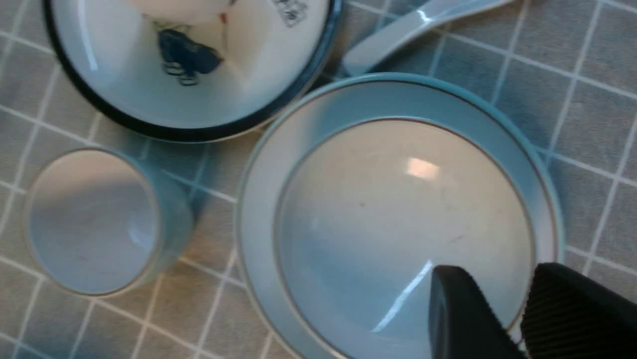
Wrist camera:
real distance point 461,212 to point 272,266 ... 11.1 cm
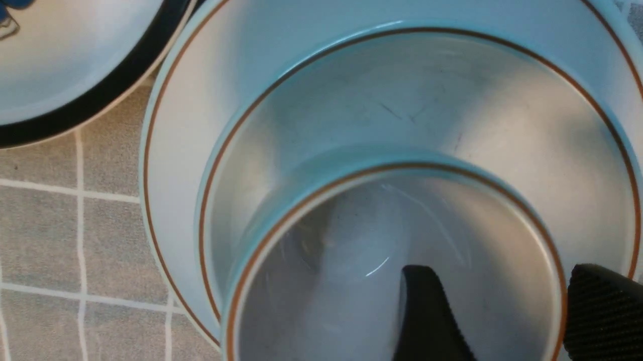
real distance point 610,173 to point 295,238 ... 11.0 cm
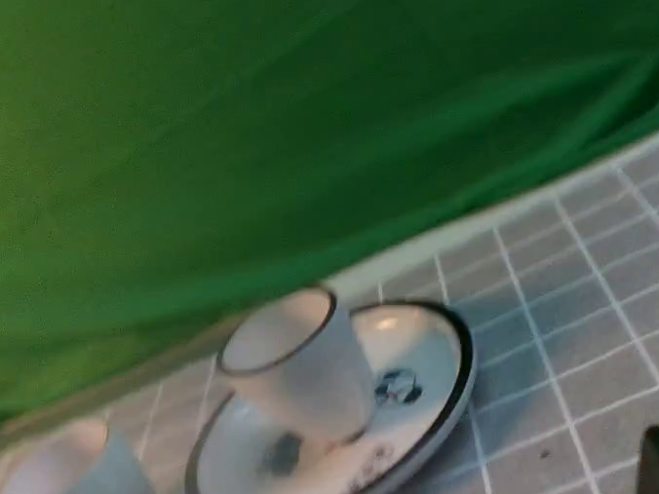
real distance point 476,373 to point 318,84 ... 26.3 cm
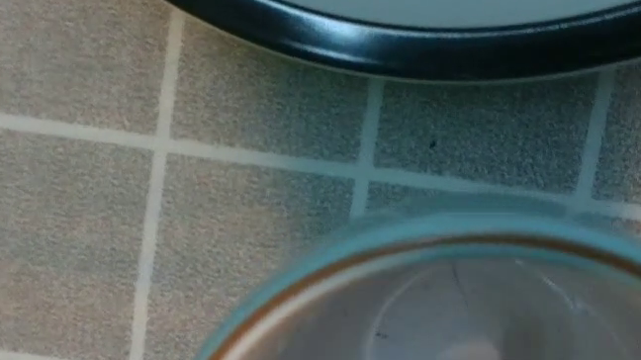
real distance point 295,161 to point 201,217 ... 2.1 cm
